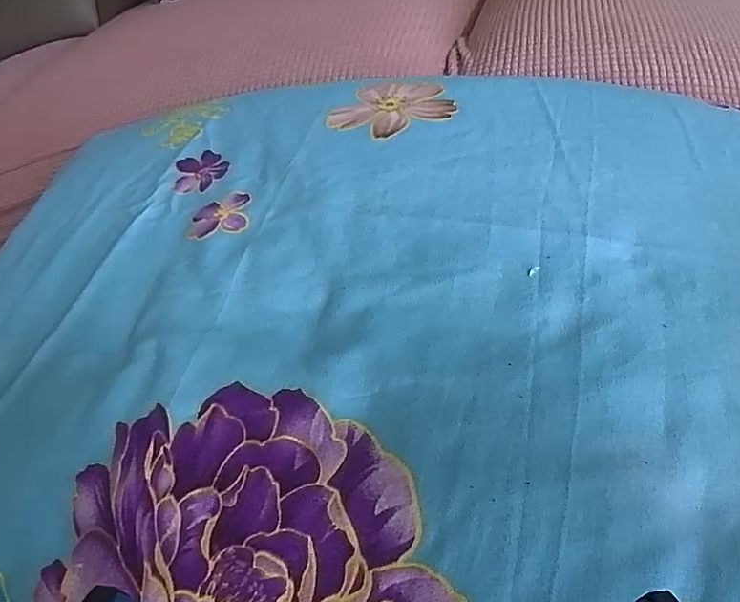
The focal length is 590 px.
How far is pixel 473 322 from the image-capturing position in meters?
0.253

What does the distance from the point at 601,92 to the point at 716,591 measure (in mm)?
326

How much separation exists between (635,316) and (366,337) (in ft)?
0.393

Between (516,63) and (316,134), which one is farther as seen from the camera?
(516,63)

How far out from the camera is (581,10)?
0.498 meters

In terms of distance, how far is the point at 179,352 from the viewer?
0.891ft

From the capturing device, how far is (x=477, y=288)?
0.267 metres

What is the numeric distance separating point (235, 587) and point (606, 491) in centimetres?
13.7

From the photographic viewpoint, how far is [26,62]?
0.935 meters

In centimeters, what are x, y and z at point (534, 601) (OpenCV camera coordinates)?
(5.4, 9.5, 16.5)

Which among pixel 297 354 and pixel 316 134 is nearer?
pixel 297 354

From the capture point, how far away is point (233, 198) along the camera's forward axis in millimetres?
352

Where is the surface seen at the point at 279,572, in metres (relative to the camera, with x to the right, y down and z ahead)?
(-0.032, 0.094, 0.188)

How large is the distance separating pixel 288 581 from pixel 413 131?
0.912 ft

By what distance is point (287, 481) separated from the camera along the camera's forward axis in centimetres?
21.2

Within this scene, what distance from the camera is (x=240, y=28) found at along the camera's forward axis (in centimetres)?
61.7

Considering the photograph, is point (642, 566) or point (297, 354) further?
point (297, 354)
